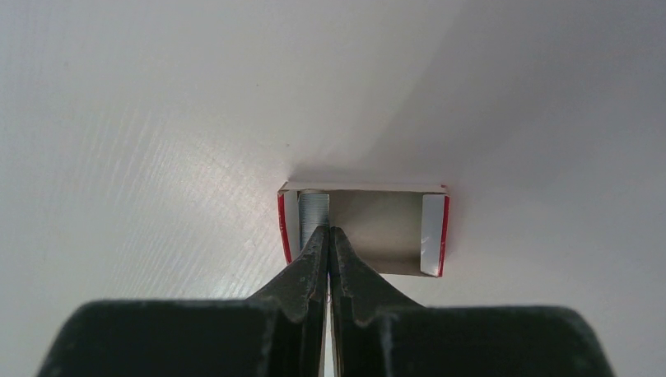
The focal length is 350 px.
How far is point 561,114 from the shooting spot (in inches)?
4.77

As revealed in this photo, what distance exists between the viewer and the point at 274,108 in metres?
0.143

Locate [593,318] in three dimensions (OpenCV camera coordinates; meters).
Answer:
(0.110, 0.055, 0.148)

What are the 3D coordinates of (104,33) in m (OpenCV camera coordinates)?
(-0.096, -0.065, 0.148)

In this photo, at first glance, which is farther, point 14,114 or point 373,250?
point 14,114

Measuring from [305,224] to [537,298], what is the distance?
0.343 feet

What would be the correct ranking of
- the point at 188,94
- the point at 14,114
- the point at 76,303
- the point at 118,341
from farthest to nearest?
the point at 76,303, the point at 14,114, the point at 188,94, the point at 118,341

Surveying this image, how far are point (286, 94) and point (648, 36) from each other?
0.119 meters

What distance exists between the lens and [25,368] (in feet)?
0.878

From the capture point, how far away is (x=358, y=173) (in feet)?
0.480

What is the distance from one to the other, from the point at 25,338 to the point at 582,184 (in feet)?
1.163

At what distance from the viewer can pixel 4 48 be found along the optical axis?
16.2 centimetres

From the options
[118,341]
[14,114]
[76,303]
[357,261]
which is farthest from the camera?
[76,303]

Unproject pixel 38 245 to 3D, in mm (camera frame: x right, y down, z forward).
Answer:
(-177, 34, 210)

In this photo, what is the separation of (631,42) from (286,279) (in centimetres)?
12.6

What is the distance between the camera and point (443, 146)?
0.440 feet

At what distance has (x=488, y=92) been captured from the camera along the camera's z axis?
124mm

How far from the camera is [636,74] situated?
112mm

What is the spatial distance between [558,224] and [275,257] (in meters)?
0.123

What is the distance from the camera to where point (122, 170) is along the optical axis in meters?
0.174

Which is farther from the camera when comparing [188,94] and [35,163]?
[35,163]

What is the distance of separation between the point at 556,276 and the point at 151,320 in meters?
0.158

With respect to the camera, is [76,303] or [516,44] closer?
[516,44]
